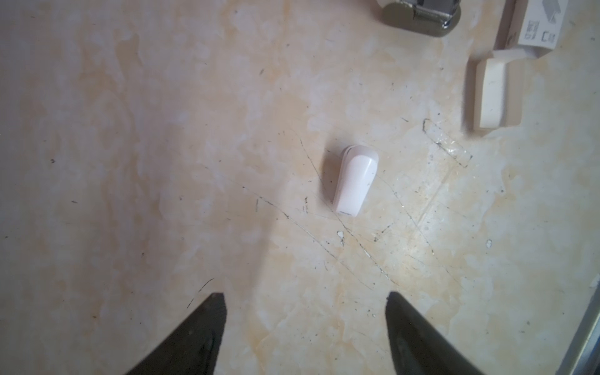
- In three-dimensional space, how far apart are the spot at pixel [162, 113] and the spot at pixel [150, 140]? [cm] Format: JSON
- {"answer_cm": 3.0}
- Is the spot at pixel [476, 243] less than 13 centimetres from the camera? Format: JSON
- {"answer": false}
- Work out how far the spot at pixel [150, 140] is from the camera's viewpoint. [cm] Format: JSON
- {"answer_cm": 22.4}
- What's the distance between the spot at pixel [375, 336] and the spot at pixel [244, 125]? [cm] Format: JSON
- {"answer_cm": 24.8}
- What depth would a depth sensor at the camera report for the spot at pixel [522, 159]? [cm] Format: JSON
- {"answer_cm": 19.6}
